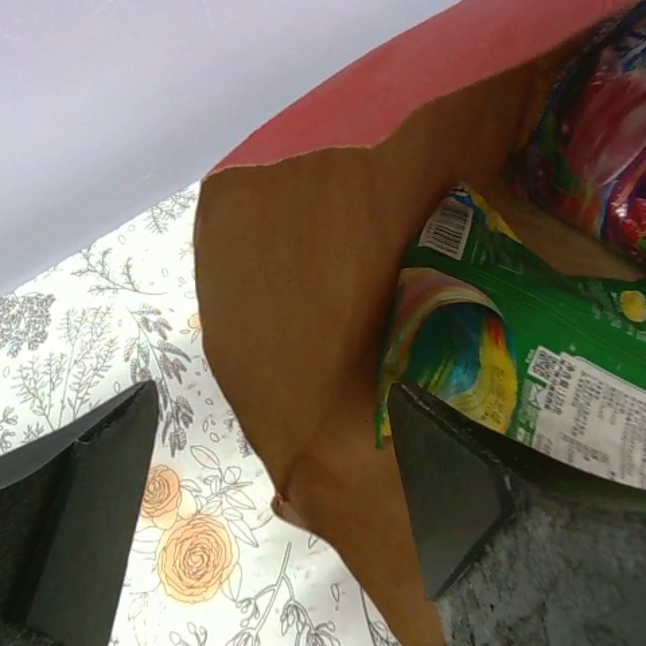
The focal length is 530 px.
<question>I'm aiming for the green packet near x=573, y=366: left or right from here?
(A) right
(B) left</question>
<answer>A</answer>
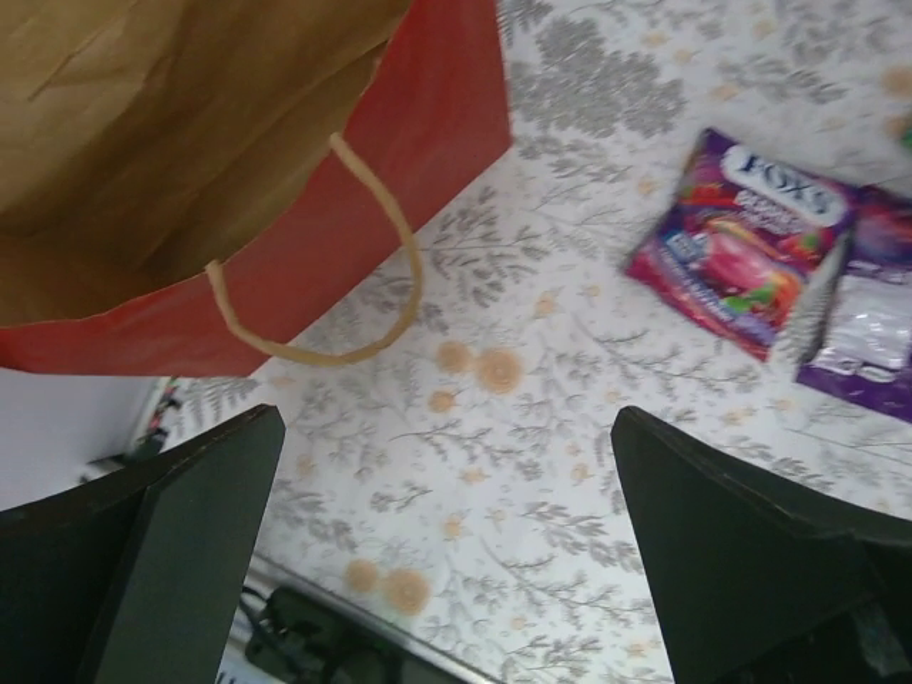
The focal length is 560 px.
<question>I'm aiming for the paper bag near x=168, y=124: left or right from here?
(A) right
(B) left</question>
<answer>B</answer>
